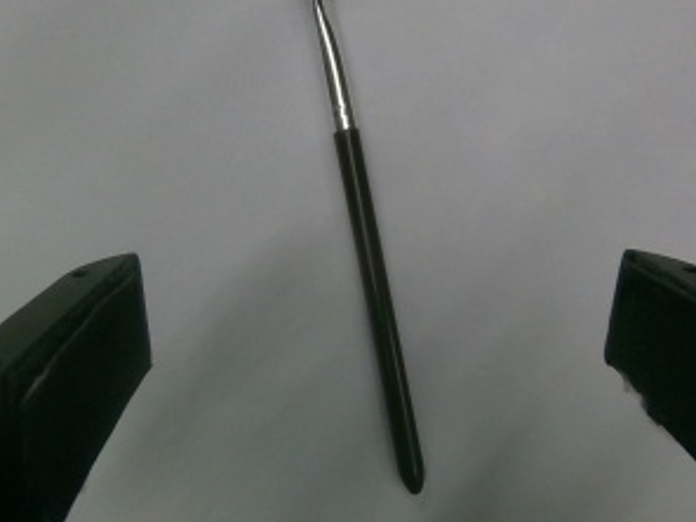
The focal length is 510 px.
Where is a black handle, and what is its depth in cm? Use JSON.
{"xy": [349, 139], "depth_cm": 14.9}
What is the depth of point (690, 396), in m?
0.077
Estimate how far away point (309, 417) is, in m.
0.146
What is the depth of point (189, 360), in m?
0.145
